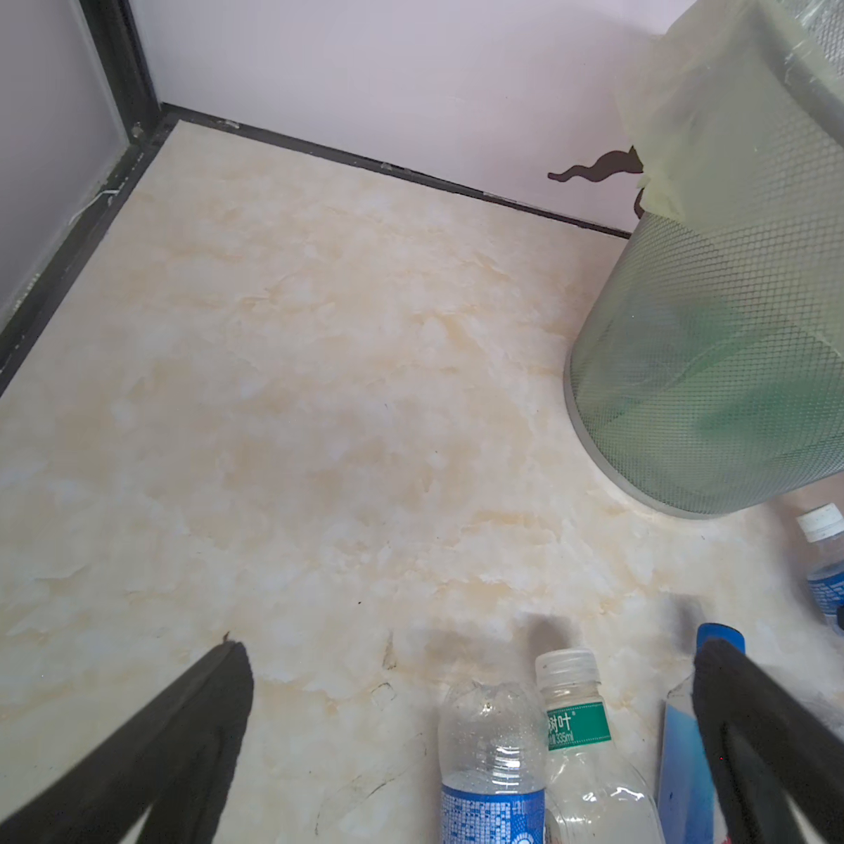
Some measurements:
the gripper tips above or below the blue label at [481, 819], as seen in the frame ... above
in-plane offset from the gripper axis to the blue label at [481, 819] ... 0.008 meters right and 0.195 meters down
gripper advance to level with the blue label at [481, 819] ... 0.063 meters
